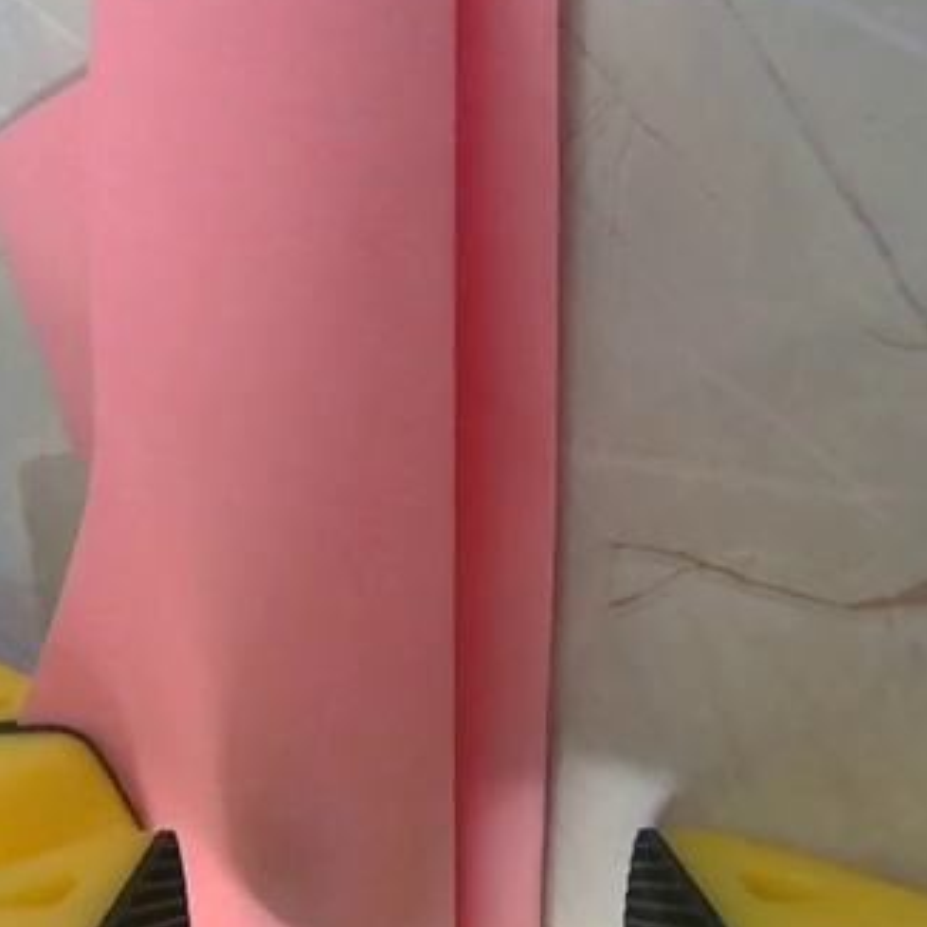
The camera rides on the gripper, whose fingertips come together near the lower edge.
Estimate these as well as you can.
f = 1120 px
(1) To reach the paper seen at 280,220, how far do I go left or right, up or down, forward or back?
Solution: Left by 1.0cm, up by 5.1cm, forward by 1.8cm
